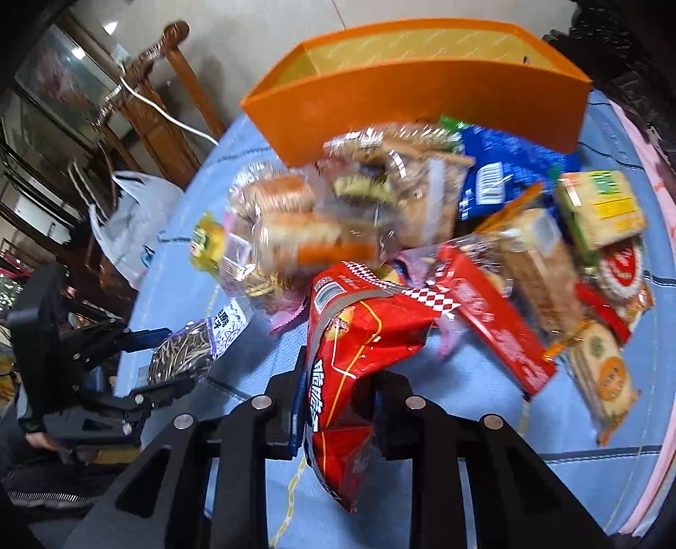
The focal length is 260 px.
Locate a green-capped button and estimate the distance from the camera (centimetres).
Not in view
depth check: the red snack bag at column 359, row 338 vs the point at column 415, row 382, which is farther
point at column 415, row 382
